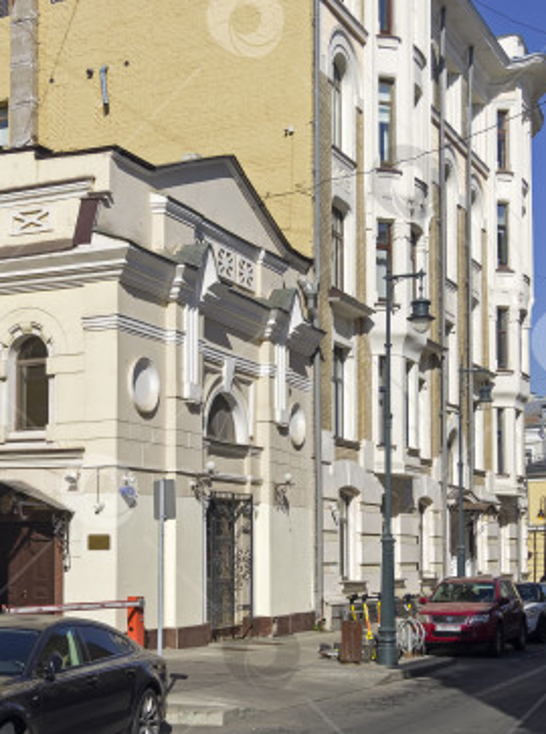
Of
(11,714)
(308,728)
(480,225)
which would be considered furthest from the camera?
(480,225)

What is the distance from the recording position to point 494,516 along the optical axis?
49.4 m

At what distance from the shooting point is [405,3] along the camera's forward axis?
38216 millimetres

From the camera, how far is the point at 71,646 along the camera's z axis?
38.8ft

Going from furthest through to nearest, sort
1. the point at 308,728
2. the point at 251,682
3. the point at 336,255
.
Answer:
the point at 336,255
the point at 251,682
the point at 308,728

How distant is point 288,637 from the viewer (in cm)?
2883

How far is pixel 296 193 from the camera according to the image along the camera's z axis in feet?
106

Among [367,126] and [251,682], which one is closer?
[251,682]

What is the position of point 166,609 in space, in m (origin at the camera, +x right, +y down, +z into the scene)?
(-1.88, 4.30, 24.23)

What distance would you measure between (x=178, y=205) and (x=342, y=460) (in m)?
10.6

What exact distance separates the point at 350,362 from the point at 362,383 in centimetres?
76

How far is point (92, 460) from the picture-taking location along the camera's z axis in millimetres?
23281

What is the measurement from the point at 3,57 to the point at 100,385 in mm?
15404

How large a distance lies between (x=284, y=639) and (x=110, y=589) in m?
6.48

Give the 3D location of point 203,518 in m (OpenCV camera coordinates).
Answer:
(-1.33, 2.88, 25.98)

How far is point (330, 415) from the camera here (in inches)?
1310

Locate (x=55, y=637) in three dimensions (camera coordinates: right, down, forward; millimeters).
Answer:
(-1854, 2311, 11620)

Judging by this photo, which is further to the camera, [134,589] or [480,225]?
[480,225]

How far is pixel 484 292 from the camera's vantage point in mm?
50217

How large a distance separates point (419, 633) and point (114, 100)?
15.8m

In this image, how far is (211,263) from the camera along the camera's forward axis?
26144 millimetres

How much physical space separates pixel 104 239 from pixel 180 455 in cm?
443

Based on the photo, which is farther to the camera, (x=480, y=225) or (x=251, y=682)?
(x=480, y=225)
